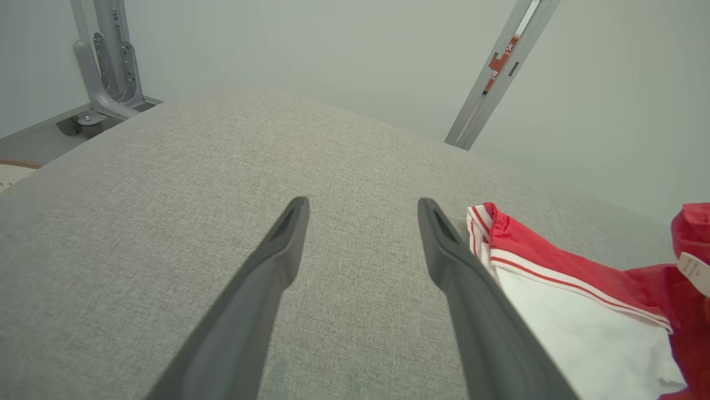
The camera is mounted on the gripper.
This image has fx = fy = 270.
Let me know the depth of the garment @ <554, 277>. Report lengths in m.
Looks like 0.241 meters.
Can you tell me whether the spot at <148, 203> or the spot at <404, 180> is closer to the camera?
The spot at <148, 203>.
Quick one: depth of the spot at <576, 248> in m?
I'd say 0.316 meters.
Which object, the spot at <467, 163> or the spot at <124, 23>, has more distance to the camera?
The spot at <124, 23> is more distant.
distance camera the spot at <234, 367>
Report lengths in m.
Roughly 0.055 meters.
In this picture, how far from the camera is the spot at <61, 259> in m?
Estimated at 0.176 meters.
